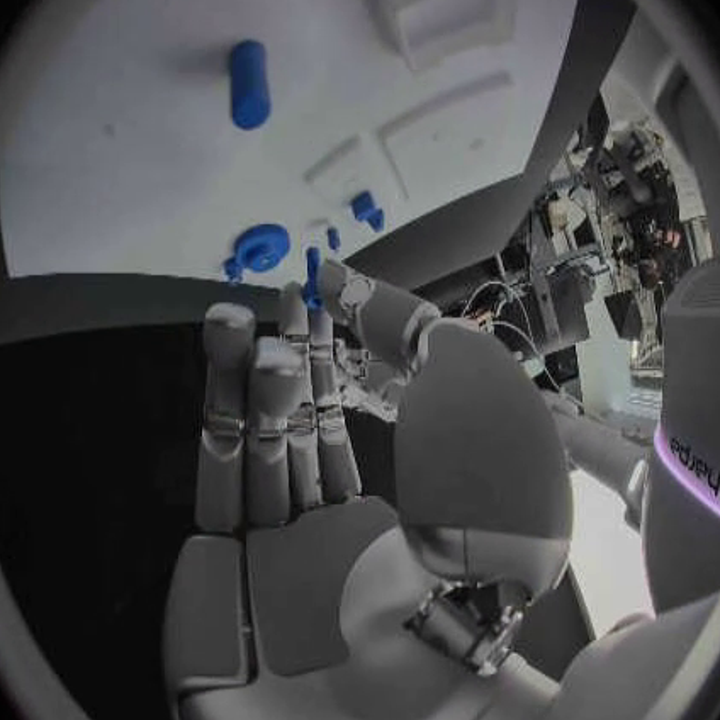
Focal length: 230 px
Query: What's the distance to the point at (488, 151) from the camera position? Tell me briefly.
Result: About 17.8 centimeters.
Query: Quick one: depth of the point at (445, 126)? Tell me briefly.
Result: 13.9 centimeters.
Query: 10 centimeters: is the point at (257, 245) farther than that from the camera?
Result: yes
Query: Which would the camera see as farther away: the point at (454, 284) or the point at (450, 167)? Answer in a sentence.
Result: That would be the point at (454, 284).
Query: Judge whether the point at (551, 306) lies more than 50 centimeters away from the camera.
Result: yes
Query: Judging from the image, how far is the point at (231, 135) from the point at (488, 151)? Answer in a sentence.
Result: It's about 23.3 centimeters.
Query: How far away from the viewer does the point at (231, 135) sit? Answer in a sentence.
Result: It's about 10.2 centimeters away.
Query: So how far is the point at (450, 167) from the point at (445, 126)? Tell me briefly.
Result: 6.2 centimeters or so.
